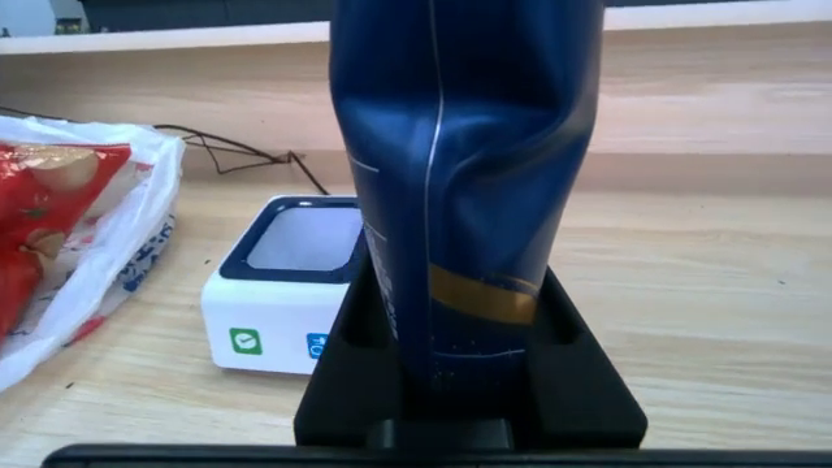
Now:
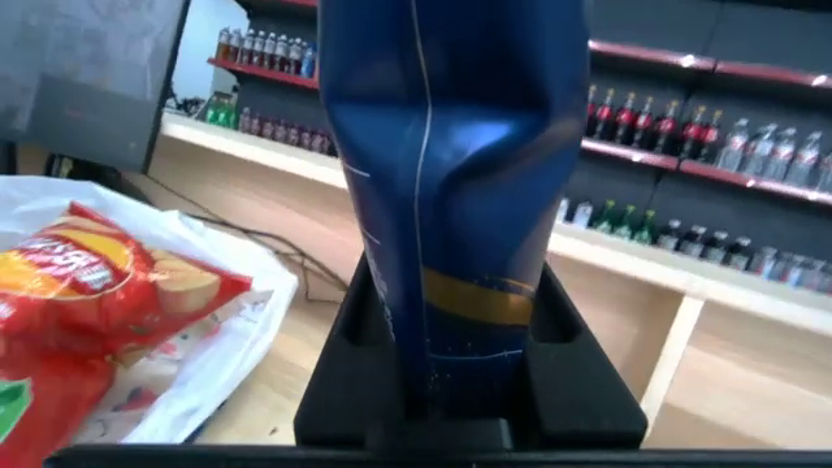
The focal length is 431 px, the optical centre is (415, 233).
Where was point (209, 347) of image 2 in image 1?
[117, 212]
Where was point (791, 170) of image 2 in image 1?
out of view
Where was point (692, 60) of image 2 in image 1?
out of view
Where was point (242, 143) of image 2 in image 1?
[79, 37]
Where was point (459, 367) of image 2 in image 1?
on the gripper
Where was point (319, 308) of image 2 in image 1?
[234, 175]
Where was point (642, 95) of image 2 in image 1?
out of view
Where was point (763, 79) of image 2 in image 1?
out of view
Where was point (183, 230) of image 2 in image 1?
[46, 129]
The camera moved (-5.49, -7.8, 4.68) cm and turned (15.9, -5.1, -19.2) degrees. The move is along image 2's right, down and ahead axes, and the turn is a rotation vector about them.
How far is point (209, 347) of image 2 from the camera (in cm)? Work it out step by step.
Match in image 1: (117, 212)
Lens distortion: small
With the camera's turn undone = (117, 212) rotated by (-15.9, 5.1, 19.2) degrees = (174, 242)
Shift in y = 242 - 347 = -105 px
Pixels from centre = 242 - 233 = 9 px
Depth = (focal length × move down - pixels from centre × move ahead) / shift = (431 × (-7.8) - 9 × 4.68) / (-105) = (-3361.8 - 42.12) / (-105) = -3403.92 / (-105) = 32.4 cm
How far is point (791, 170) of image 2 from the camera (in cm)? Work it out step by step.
Match in image 1: out of view, so can't triangulate
Depth ≈ 159.5 cm
